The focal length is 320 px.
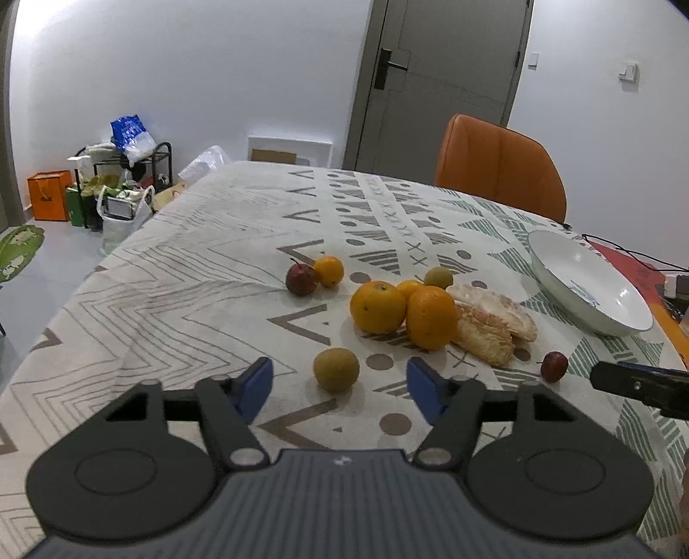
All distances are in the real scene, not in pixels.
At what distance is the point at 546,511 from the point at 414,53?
1807 millimetres

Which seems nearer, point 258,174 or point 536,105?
point 258,174

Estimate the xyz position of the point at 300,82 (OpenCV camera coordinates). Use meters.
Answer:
(-0.210, -1.048, 1.389)

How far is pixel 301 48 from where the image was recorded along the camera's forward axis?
1.281 m

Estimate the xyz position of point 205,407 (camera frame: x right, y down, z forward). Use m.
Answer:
(-0.037, 0.033, 0.077)

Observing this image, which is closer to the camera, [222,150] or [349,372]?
[349,372]

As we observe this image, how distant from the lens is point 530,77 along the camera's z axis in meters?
1.231

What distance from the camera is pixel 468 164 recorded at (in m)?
0.733

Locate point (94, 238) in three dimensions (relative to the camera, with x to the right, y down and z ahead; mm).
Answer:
(-1471, -291, 1478)

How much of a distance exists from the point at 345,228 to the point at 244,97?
1514 millimetres

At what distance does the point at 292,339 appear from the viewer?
207 mm

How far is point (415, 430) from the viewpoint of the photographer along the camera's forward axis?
0.539ft

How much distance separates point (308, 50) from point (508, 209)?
1369mm

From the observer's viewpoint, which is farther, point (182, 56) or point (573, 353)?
point (182, 56)

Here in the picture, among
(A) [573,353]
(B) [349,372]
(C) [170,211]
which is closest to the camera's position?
(B) [349,372]

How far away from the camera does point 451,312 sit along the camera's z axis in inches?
8.17

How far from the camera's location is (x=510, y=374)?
0.209m

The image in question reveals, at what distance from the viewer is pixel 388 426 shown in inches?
6.49

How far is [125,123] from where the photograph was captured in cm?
126.3

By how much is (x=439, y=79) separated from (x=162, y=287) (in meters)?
1.731

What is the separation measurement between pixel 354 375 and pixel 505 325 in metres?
0.134

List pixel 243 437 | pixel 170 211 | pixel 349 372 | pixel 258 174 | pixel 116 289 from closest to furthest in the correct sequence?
pixel 243 437 → pixel 349 372 → pixel 116 289 → pixel 170 211 → pixel 258 174

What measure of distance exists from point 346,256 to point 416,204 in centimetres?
20.6
